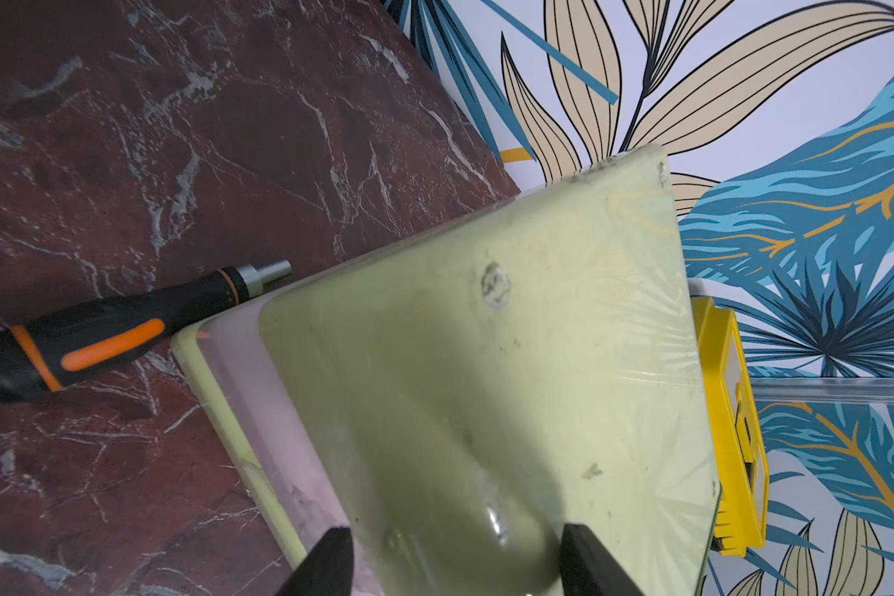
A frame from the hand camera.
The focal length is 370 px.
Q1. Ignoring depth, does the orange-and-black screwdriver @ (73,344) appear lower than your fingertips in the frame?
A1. No.

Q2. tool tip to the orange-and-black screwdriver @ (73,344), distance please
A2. 201mm.

